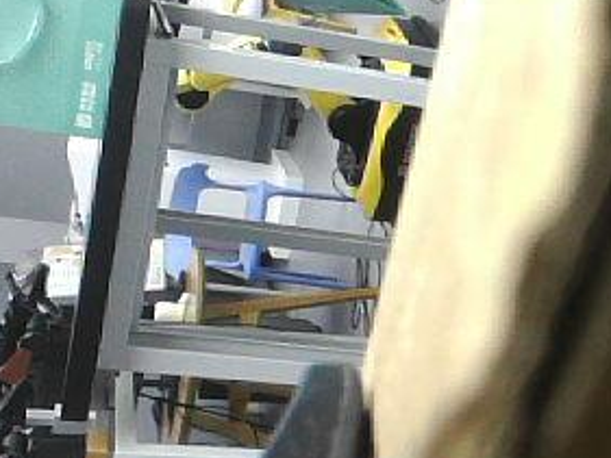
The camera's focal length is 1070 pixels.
[INFO] the surface at column 133, row 137 depth from viewpoint (meters): 2.11
[INFO] the surface at column 398, row 64 depth from viewpoint (meters): 3.89
[INFO] the surface at column 140, row 16 depth from viewpoint (meters): 2.06
[INFO] the surface at column 151, row 339 depth from viewpoint (meters): 2.39
[INFO] the surface at column 96, row 337 depth from viewpoint (meters): 2.21
